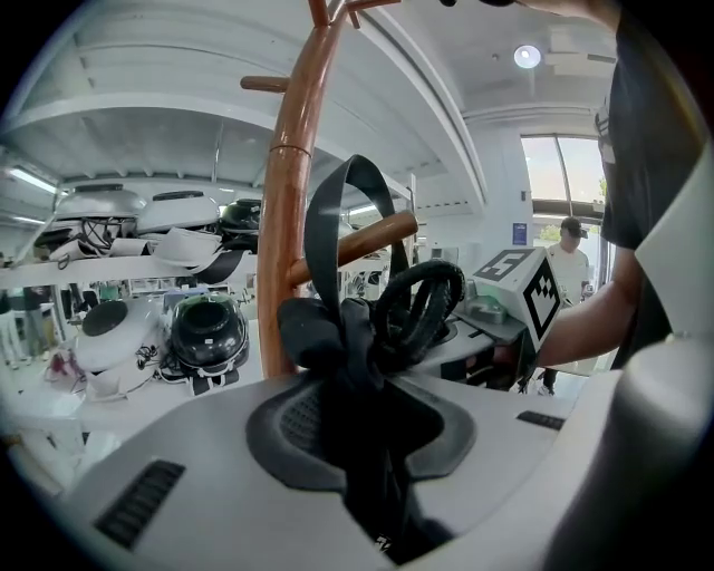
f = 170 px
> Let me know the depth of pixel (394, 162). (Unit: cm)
223.7 centimeters
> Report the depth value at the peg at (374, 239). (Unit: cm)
10.7 centimeters
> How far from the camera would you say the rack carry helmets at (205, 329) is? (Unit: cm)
46.7 centimeters
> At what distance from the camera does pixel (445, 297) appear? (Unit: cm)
8.5 centimeters
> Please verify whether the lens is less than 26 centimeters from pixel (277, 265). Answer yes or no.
Yes
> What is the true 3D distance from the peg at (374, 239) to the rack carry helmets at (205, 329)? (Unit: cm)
68.8 centimeters
